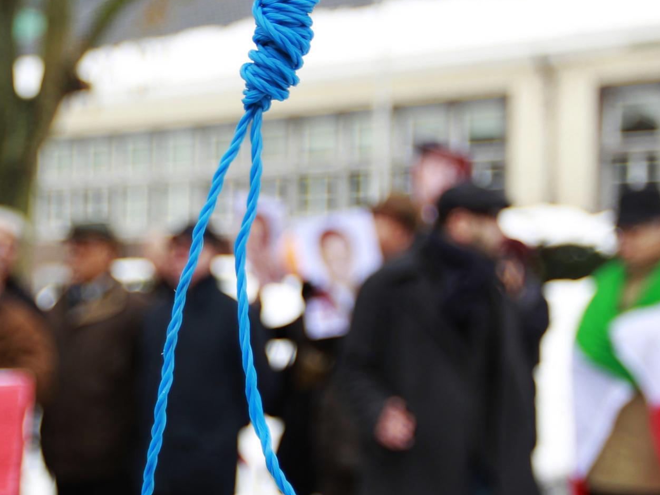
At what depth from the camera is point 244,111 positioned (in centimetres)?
106

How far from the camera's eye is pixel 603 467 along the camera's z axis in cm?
438

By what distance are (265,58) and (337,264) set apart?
4.64m

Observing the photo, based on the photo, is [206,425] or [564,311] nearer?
[206,425]

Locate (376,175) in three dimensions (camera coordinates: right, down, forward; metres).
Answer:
(0.91, -1.43, 22.83)

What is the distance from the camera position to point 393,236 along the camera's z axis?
4942 millimetres

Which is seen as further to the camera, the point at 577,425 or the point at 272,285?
the point at 272,285

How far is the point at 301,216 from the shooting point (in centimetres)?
2383

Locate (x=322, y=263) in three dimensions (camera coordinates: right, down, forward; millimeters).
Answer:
(-38, 80, 5680)

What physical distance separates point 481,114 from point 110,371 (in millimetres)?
18203

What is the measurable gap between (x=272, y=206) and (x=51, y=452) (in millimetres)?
1930

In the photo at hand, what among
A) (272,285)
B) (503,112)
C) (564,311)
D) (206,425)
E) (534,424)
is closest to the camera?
(534,424)

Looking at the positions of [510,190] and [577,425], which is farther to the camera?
[510,190]

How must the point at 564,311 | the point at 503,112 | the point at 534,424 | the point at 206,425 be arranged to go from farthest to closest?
the point at 503,112, the point at 564,311, the point at 206,425, the point at 534,424

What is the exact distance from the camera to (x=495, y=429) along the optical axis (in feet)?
12.4

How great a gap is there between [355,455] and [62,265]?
21.5 meters

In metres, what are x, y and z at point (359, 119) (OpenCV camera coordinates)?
(0.59, -2.59, 23.26)

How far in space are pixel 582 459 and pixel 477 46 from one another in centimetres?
1786

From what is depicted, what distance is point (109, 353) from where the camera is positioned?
4.98m

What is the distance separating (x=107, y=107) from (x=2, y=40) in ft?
57.1

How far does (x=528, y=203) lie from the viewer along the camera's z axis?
21.9 m

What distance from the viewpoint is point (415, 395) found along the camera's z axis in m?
3.70

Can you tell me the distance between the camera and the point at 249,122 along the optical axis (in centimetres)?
102
